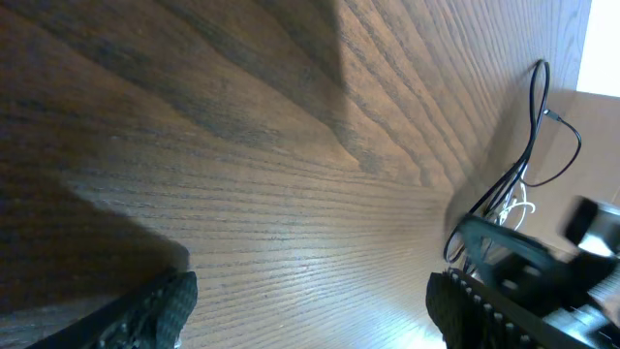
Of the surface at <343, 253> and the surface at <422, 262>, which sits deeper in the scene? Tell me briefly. Looks like the surface at <422, 262>.
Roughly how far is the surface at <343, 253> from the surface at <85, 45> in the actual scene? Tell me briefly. Around 0.145 m.
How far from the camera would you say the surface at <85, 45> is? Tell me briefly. Around 0.060 m.
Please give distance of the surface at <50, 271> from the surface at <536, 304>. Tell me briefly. approx 0.318 m
